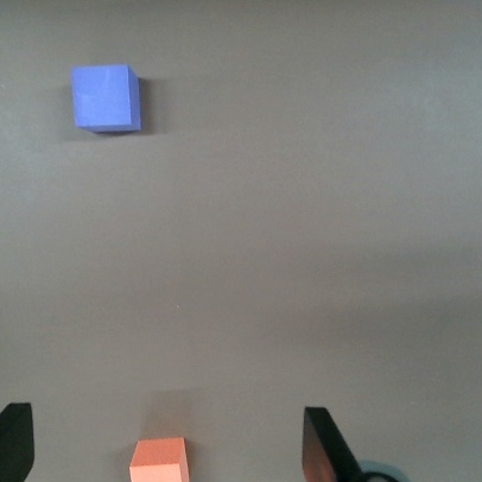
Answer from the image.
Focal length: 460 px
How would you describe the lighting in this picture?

Soft and rather dim, with faint shadows

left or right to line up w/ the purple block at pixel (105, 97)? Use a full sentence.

The lateral correction needed for the purple block at pixel (105, 97) is to the left.

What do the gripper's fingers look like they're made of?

They look like they're made of a dark plastic or rubber.

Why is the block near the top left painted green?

It isn't green; the block near the top left is blue.

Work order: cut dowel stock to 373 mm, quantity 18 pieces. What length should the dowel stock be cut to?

The dowel stock should be cut to 373 mm.

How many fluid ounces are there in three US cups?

24 fluid ounces

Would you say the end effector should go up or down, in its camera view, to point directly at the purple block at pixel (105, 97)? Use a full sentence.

In the gripper's camera frame, the direction toward the purple block at pixel (105, 97) is up.

